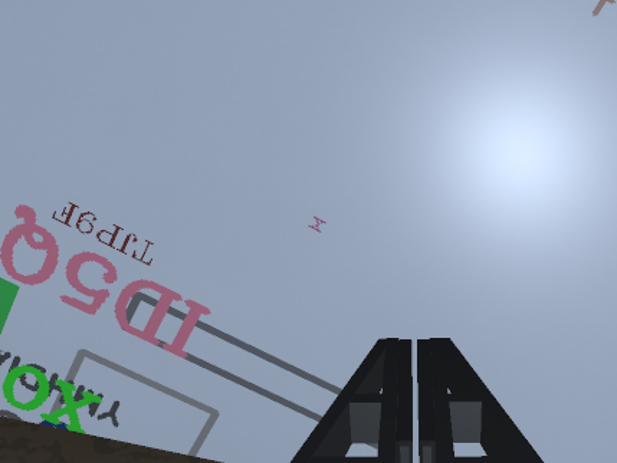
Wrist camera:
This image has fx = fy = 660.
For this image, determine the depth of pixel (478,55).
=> 100 mm
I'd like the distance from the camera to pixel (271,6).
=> 101 mm
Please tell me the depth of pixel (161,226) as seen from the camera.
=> 117 mm
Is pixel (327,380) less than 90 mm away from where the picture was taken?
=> no
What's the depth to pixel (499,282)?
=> 113 mm
